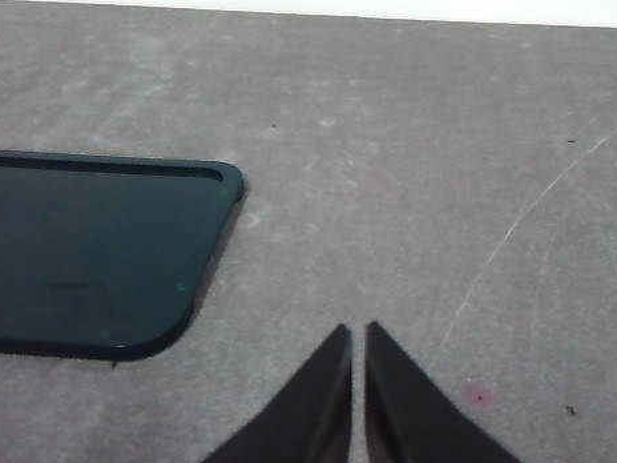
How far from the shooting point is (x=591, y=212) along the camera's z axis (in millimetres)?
363

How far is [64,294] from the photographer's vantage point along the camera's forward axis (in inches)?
12.02

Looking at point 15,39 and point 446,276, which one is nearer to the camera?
point 446,276

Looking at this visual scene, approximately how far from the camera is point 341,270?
322 millimetres

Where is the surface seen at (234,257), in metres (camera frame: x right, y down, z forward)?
(-0.040, 0.014, 0.333)

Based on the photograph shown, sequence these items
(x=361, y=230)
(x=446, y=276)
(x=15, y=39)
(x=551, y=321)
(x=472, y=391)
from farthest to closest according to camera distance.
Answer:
(x=15, y=39)
(x=361, y=230)
(x=446, y=276)
(x=551, y=321)
(x=472, y=391)

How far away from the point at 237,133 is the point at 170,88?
0.349 feet

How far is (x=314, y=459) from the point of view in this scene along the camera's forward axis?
3.11 inches

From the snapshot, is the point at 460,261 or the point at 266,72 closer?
the point at 460,261

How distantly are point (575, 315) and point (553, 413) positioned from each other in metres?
0.063

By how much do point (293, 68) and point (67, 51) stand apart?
0.220 m

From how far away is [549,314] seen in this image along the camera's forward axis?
0.958 feet

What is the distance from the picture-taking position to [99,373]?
271mm

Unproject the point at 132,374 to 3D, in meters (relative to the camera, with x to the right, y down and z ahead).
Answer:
(-0.075, 0.061, 0.270)

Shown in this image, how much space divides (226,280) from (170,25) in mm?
436

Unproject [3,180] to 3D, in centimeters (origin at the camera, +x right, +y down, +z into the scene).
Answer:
(-19.2, -3.3, 39.7)

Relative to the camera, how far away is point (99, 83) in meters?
0.530

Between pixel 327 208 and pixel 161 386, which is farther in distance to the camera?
pixel 327 208

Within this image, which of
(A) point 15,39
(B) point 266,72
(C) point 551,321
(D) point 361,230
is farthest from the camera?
(A) point 15,39

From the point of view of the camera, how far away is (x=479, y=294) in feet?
1.001

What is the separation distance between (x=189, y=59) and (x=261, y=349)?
0.383m

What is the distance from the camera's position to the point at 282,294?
30.9cm

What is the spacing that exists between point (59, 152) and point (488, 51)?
418 millimetres
